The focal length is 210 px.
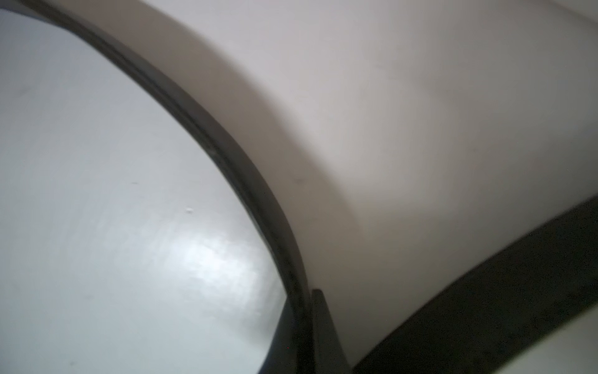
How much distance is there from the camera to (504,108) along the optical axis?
0.099 meters

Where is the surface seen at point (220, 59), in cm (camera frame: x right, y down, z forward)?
(-3.7, -5.4, 9.7)

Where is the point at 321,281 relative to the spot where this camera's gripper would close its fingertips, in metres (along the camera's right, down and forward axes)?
(0.010, -0.006, 0.010)

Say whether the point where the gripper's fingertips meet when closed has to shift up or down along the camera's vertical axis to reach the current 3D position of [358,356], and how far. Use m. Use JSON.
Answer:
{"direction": "down", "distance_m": 0.030}

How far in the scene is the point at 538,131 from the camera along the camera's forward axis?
0.099 meters

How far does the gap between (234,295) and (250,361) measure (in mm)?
33

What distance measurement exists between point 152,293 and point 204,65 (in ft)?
0.345

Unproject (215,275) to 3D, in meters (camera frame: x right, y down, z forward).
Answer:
(-0.041, 0.041, 0.102)

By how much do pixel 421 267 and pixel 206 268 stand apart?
0.105 meters

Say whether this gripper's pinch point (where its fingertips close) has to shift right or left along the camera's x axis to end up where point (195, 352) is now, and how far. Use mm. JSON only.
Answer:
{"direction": "left", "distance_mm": 53}

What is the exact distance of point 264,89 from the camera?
98 mm

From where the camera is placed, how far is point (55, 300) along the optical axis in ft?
0.338

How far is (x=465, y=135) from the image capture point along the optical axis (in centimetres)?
10.0

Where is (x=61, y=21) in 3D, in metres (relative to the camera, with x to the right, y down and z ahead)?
(-0.099, -0.063, 0.086)

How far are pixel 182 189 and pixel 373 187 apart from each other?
9.0cm

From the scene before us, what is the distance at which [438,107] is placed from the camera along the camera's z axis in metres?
0.099

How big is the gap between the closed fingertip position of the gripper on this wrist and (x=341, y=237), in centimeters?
3.4

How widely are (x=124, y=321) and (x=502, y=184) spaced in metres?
0.194

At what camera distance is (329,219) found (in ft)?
0.339

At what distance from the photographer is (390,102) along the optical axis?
0.325 ft

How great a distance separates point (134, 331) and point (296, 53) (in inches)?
5.83

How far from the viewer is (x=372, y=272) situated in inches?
4.09
